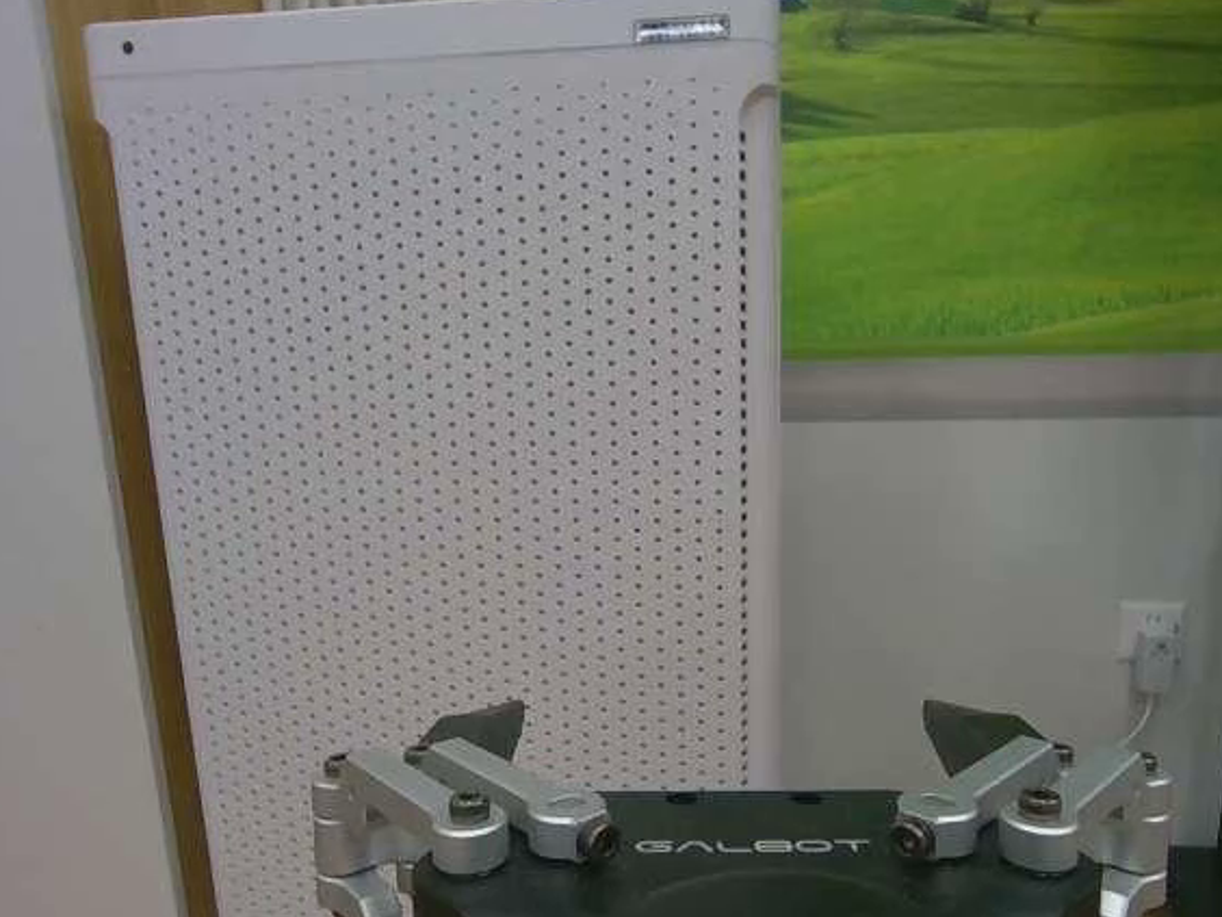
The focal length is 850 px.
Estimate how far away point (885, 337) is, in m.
1.146
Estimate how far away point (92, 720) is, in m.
0.834
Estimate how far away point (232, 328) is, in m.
0.703
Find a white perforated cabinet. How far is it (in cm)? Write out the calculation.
Position in the image: (443, 488)
Endpoints: (165, 532), (776, 488)
Apparent span = √((776 - 165)² + (532 - 488)²) = 613 px
Actual span ≈ 54.1 cm
Depth = focal length × actual span / apparent span = 850 × 54.1 / 613 = 75.0 cm
